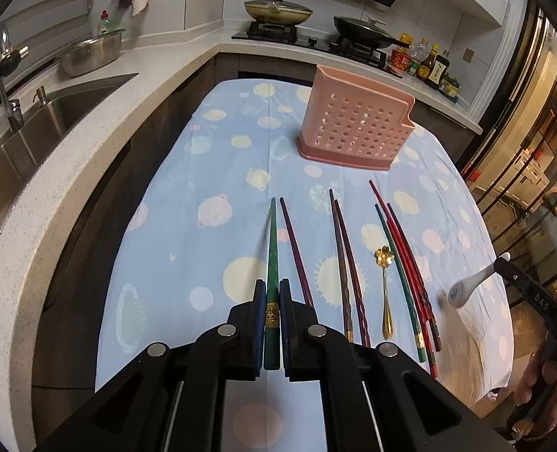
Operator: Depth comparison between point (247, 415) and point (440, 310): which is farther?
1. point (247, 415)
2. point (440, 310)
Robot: 2. point (440, 310)
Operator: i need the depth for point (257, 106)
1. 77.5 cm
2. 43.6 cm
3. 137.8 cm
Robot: 2. 43.6 cm
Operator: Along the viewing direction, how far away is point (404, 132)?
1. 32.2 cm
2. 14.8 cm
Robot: 1. 32.2 cm
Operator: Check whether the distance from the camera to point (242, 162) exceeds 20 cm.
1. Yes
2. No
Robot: 1. Yes
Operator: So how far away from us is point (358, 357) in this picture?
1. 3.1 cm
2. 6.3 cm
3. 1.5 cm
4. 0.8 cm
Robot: 2. 6.3 cm
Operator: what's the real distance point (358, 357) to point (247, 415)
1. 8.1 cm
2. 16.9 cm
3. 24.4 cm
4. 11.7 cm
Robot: 2. 16.9 cm
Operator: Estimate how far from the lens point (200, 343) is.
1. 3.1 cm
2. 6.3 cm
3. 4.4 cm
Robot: 2. 6.3 cm
